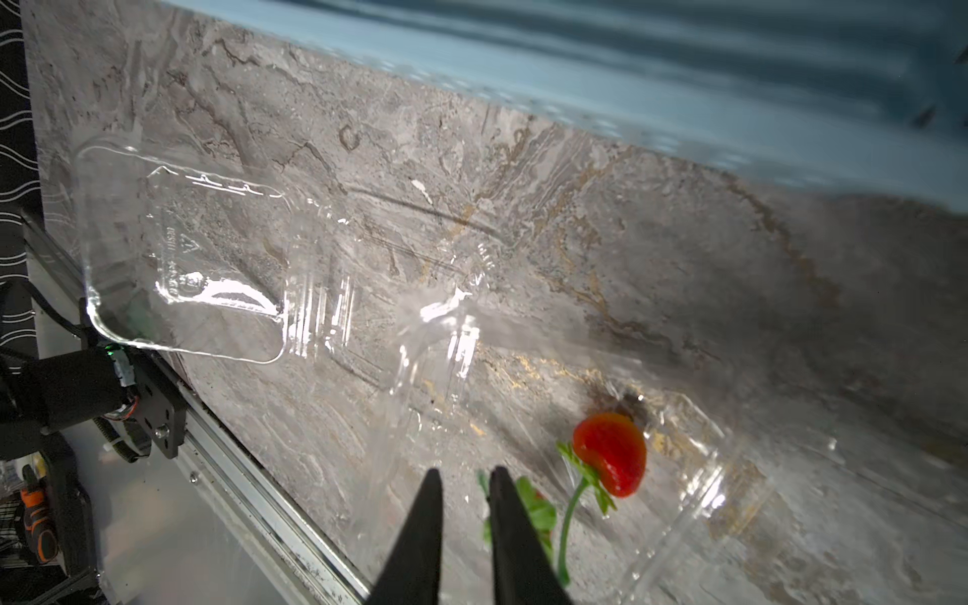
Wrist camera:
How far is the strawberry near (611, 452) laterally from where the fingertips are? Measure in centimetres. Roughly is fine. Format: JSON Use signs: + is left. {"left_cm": -5}
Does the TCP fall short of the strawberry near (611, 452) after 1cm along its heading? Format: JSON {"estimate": true}
